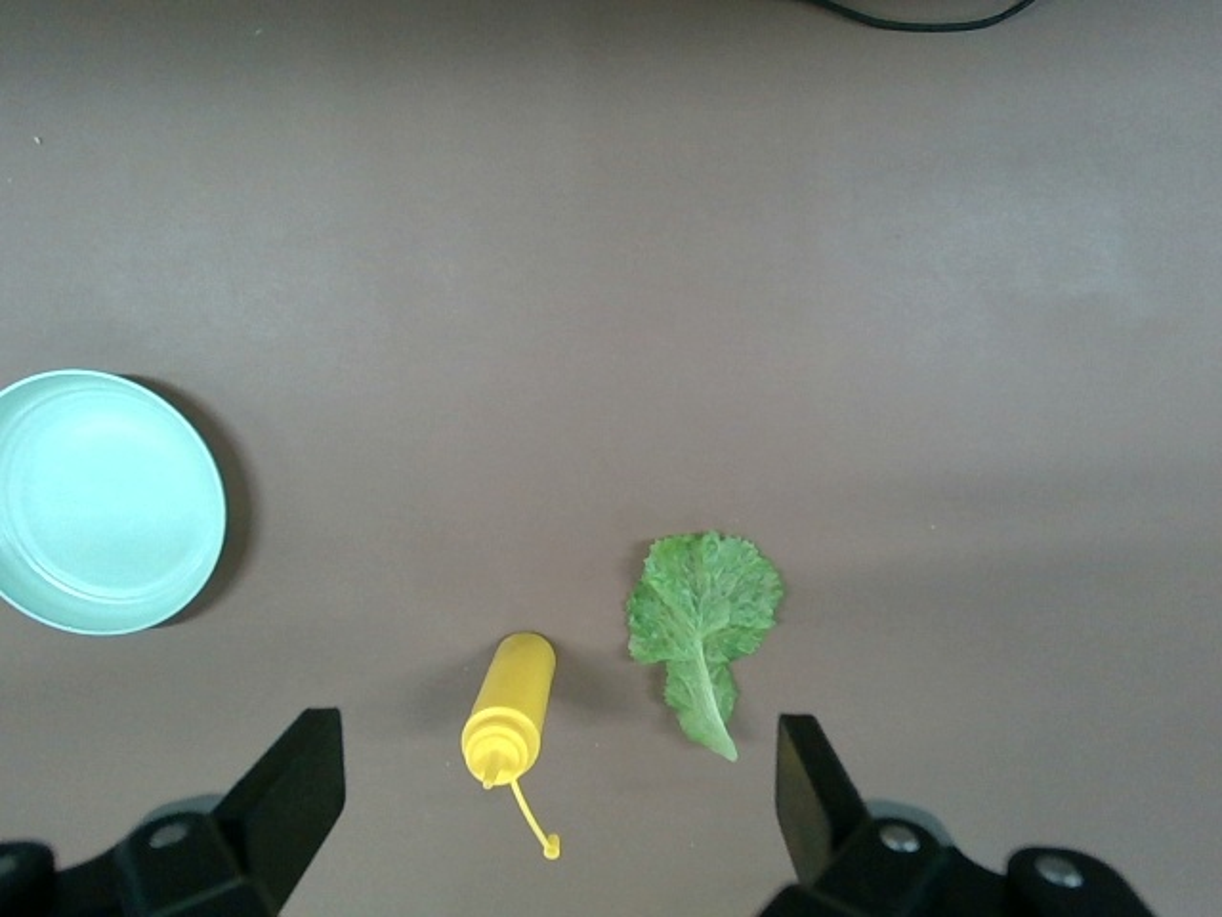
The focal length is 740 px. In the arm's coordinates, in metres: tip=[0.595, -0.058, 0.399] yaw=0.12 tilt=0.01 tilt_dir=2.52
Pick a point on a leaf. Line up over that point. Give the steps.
Leaf: pixel (701, 618)
Spot straight below the gripper: (598, 482)
Error right in the picture: about 0.074 m
Error up in the picture: about -0.101 m
Picture right, in the arm's axes = (cos(yaw), sin(yaw)) = (cos(0.12), sin(0.12)) = (0.993, 0.120)
Picture up, in the arm's axes = (-sin(yaw), cos(yaw)) = (-0.120, 0.993)
Move = error right * picture right + error up * picture up = 0.074 * (0.993, 0.120) + (-0.101) * (-0.120, 0.993) = (0.086, -0.091) m
Goal = tip + move = (0.595, -0.058) + (0.086, -0.091) = (0.681, -0.149) m
Distance to move = sqrt(0.086^2 + (-0.091)^2) = 0.125 m
Already lined up (within 0.02 m)? 0.125 >= 0.02, so no
